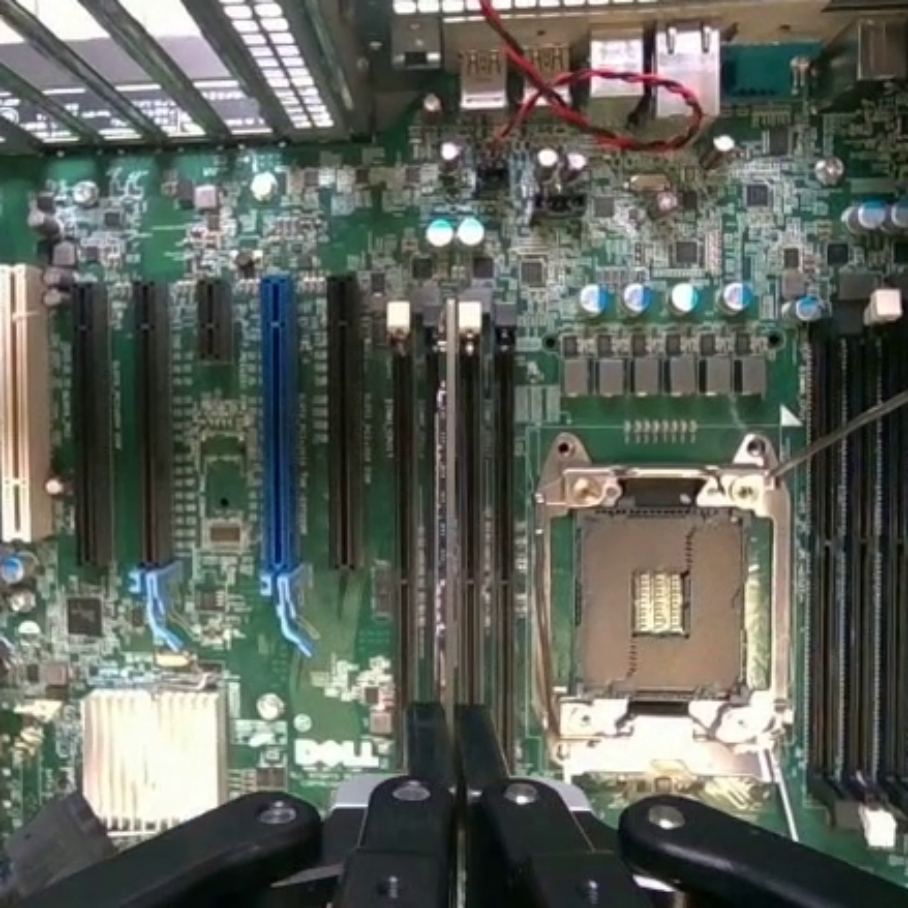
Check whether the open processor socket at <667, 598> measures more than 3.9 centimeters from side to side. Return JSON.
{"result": true}
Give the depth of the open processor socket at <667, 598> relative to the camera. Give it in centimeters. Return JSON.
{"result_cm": 24.8}
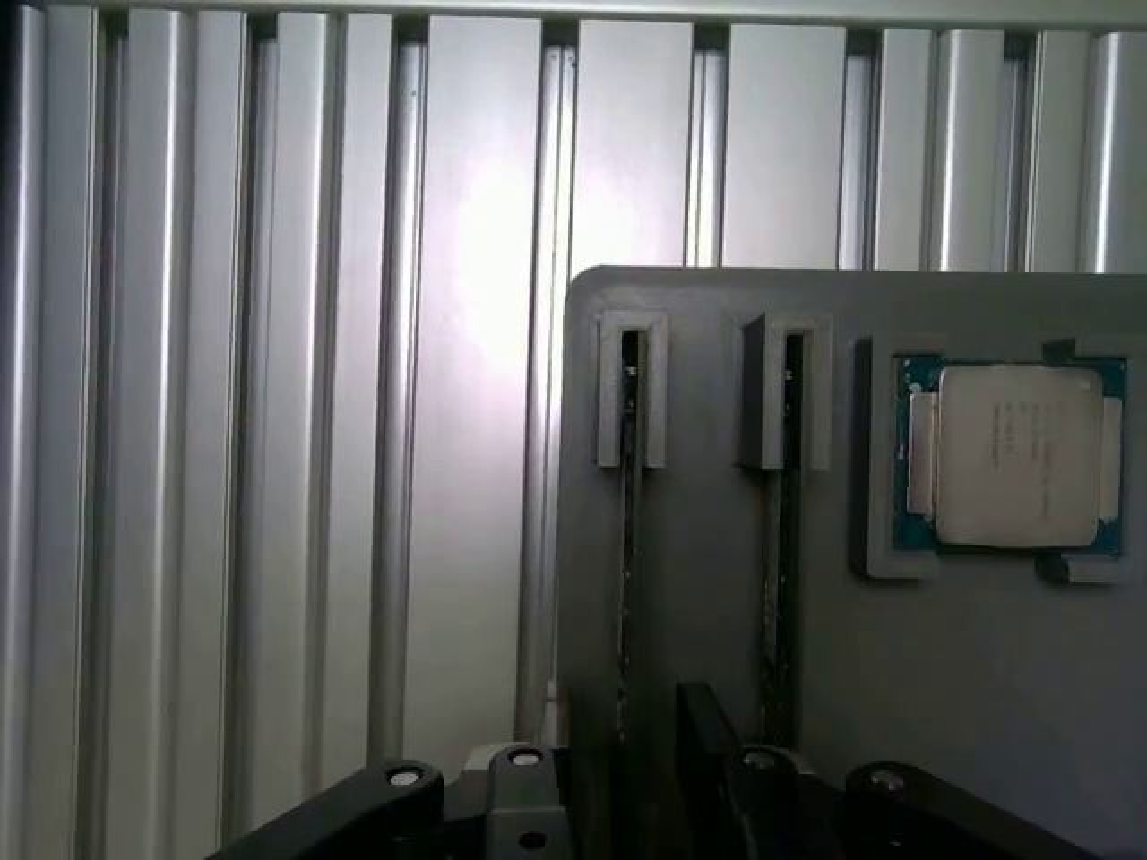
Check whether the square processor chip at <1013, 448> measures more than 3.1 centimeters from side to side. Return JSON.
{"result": true}
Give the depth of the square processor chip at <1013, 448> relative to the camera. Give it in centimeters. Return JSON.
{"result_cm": 16.2}
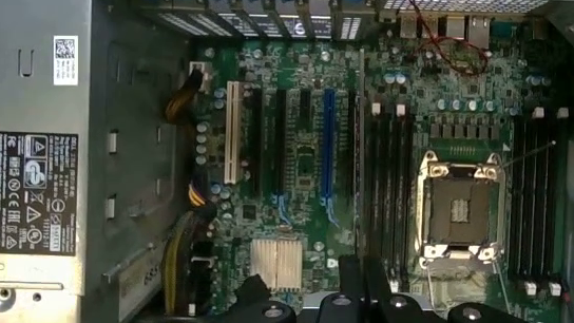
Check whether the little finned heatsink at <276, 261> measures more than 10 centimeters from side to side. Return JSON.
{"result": false}
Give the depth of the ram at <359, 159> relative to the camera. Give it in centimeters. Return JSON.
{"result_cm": 35.5}
